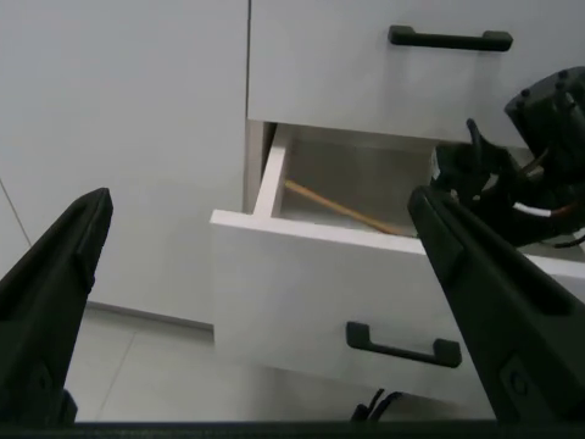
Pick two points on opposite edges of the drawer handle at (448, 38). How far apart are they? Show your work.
Real size ≈ 10.4 cm
Opposite edges: (389, 35), (512, 42)
Size in pixels = √((512 − 389)² + (42 − 35)²) = 123 px
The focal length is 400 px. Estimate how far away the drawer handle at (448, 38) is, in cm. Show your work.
Depth = focal length × real size / size in pixels = 400 × 10.4 / 123 = 33.8 cm
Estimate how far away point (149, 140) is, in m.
0.503
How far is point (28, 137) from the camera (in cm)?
53.8
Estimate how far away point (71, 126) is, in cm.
51.2
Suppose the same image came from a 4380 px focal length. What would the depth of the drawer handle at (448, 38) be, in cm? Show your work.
Depth = focal length × real size / size in pixels = 4380 × 10.4 / 123 = 370.3 cm
